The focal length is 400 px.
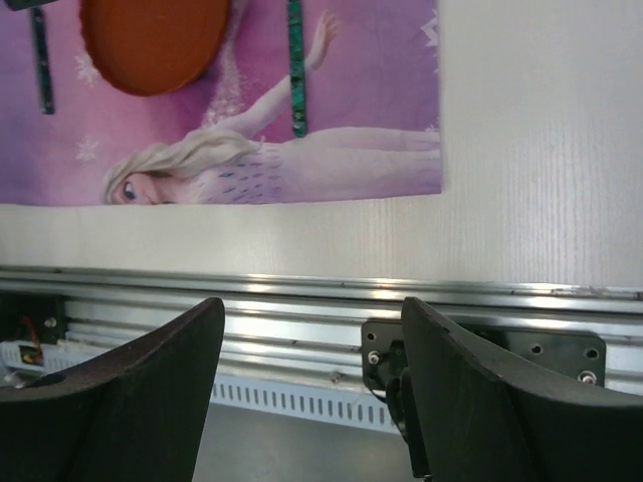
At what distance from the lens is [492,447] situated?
7.3cm

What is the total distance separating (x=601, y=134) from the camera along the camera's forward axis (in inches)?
11.52

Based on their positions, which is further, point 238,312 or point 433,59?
point 238,312

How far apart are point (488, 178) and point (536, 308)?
118mm

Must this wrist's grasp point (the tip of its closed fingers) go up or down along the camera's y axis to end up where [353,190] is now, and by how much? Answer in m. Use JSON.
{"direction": "up", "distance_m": 0.070}

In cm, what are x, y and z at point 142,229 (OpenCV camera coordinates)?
(-20.9, -1.7, 45.8)

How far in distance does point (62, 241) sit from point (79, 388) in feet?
1.753

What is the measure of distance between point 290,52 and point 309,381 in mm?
322

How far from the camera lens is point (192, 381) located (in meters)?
0.110

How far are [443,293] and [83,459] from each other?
329 millimetres

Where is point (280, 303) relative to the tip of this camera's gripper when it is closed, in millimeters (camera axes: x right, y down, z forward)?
(-39, 42, 264)

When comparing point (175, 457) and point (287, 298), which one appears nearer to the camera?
point (175, 457)

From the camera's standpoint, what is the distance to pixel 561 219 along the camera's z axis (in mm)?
312

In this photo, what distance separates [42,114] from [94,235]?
0.158 meters

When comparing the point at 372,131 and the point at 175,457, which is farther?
the point at 372,131

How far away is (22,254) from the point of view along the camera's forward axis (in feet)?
1.764

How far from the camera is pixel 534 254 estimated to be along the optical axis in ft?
1.061

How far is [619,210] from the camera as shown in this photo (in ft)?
0.978

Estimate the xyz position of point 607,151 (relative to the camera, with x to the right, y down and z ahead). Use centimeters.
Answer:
(21.6, -7.0, 29.3)

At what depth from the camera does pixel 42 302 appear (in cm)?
51.9

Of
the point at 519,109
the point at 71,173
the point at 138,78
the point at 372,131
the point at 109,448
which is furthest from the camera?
the point at 71,173

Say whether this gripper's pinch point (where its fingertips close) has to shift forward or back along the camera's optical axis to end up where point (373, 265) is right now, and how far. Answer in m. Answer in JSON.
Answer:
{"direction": "forward", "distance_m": 0.223}

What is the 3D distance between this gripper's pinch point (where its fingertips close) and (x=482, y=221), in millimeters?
234

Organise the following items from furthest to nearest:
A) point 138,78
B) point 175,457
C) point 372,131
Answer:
point 138,78 > point 372,131 > point 175,457

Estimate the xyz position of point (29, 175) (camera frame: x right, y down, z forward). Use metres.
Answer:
(-0.373, -0.088, 0.497)

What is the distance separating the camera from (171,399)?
9.4 centimetres

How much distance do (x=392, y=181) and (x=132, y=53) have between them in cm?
30.3
